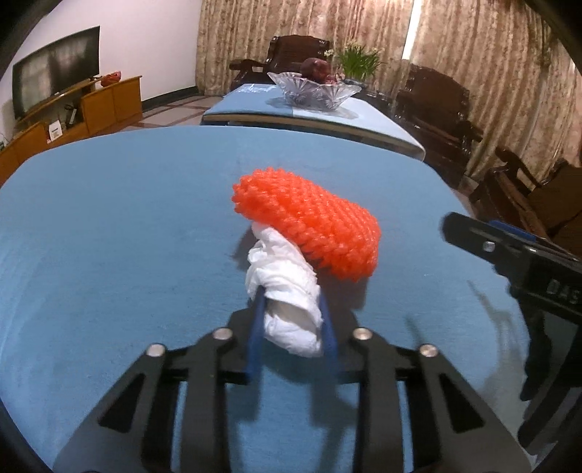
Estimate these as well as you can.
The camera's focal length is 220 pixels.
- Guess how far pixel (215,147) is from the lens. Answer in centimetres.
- Somewhere near 29.7 centimetres.
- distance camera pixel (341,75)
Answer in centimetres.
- Looks like 196.9 centimetres.
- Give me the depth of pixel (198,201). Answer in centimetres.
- Approximately 20.8 centimetres.
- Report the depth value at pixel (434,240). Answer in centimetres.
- Roughly 21.5 centimetres from the viewpoint.
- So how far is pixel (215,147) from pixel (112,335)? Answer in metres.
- Roughly 0.277 metres.
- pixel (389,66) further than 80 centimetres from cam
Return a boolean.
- True
